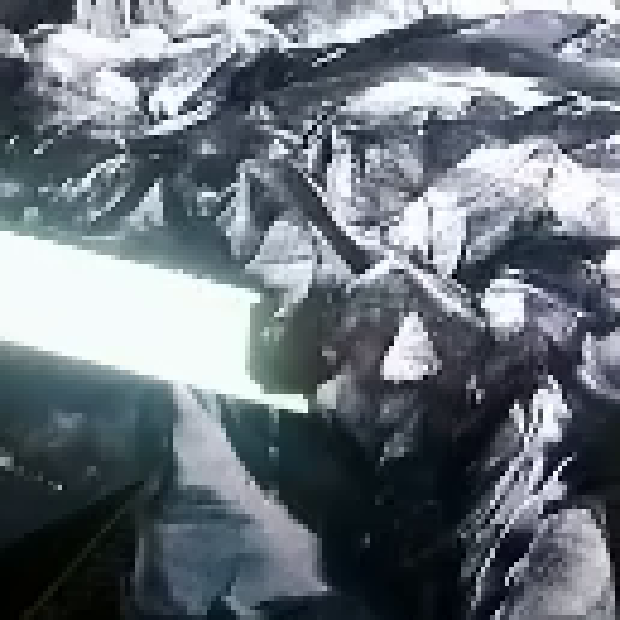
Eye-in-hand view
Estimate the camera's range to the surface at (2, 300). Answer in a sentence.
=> The distance between the camera and the surface at (2, 300) comes out to 33.3 cm.
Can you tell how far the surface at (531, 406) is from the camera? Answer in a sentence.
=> The distance from the camera to the surface at (531, 406) is 33.1 cm.
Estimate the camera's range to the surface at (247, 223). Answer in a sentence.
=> The camera is separated from the surface at (247, 223) by 32.9 cm.
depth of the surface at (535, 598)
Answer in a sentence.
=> The camera sees the surface at (535, 598) at a depth of 33.7 cm.
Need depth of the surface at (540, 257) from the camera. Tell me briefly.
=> The scene depth at the surface at (540, 257) is 32.6 cm.
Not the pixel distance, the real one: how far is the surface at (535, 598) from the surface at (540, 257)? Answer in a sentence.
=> Measured in 3D, the distance from the surface at (535, 598) to the surface at (540, 257) is 10.1 cm.
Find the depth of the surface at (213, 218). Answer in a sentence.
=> In this image, the depth of the surface at (213, 218) is roughly 32.9 cm.
